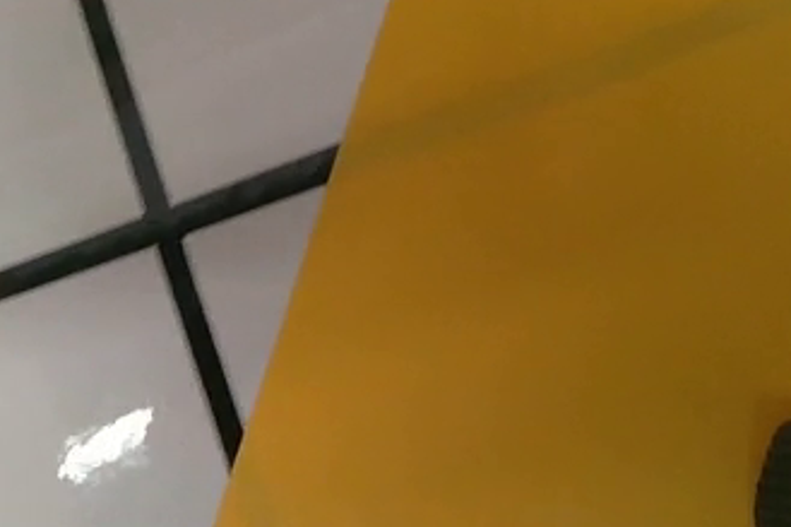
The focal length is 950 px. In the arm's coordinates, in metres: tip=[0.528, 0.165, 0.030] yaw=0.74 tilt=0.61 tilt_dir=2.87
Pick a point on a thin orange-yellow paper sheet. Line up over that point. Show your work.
Thin orange-yellow paper sheet: pixel (720, 152)
Spot straight below the gripper: (390, 439)
Error right in the image ≈ 0.035 m
Error up in the image ≈ 0.031 m
Image right, in the arm's axes = (cos(yaw), sin(yaw)) = (cos(0.74), sin(0.74)) = (0.738, 0.674)
Image up, in the arm's axes = (-sin(yaw), cos(yaw)) = (-0.674, 0.738)
Move = error right × image right + error up × image up = 0.035 × (0.738, 0.674) + 0.031 × (-0.674, 0.738) = (0.005, 0.046) m
Target = tip + move = (0.528, 0.165) + (0.005, 0.046) = (0.533, 0.211) m
Length of the move = √(0.005² + 0.046²) = 0.046 m
Lined up before the move (within 0.02 m)? 0.046 ≥ 0.02, so no
